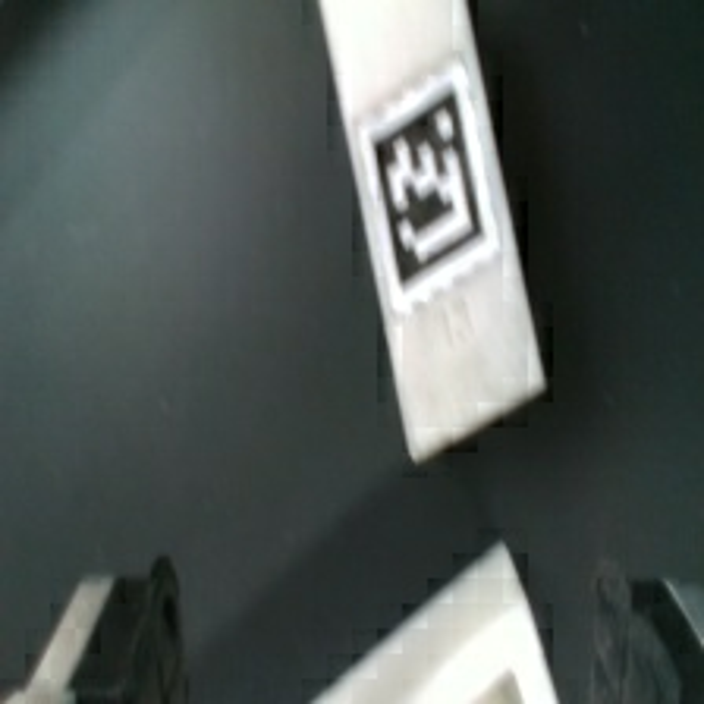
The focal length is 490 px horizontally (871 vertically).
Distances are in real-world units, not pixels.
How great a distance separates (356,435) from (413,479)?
0.018m

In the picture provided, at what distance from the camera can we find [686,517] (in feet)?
0.432

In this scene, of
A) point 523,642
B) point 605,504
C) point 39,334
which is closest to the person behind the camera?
point 523,642

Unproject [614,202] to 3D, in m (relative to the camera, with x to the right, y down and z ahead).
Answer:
(0.069, -0.022, 0.134)

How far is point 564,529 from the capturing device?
0.136m

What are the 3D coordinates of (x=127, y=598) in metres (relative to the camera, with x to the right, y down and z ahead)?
(-0.034, 0.021, 0.075)

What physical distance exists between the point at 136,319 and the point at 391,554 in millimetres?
87

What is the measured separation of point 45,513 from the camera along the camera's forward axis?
0.513 feet

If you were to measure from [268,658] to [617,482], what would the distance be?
0.102 m

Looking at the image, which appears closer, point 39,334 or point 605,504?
point 605,504

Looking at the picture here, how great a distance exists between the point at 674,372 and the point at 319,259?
3.85 inches

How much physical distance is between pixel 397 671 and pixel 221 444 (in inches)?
2.51

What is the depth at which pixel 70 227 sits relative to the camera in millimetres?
155

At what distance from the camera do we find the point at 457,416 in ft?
0.361

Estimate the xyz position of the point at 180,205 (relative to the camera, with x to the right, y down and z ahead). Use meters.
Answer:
(-0.053, -0.024, 0.150)

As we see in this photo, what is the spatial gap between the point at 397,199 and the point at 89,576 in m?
0.117

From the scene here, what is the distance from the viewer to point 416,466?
141 millimetres

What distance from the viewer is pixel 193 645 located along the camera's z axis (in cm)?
15.0

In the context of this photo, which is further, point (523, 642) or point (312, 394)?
point (312, 394)

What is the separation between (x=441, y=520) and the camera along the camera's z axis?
0.460 ft

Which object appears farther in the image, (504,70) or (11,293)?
(11,293)

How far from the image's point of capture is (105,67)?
15.3cm

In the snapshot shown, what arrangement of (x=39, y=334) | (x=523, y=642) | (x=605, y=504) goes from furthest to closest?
(x=39, y=334) → (x=605, y=504) → (x=523, y=642)
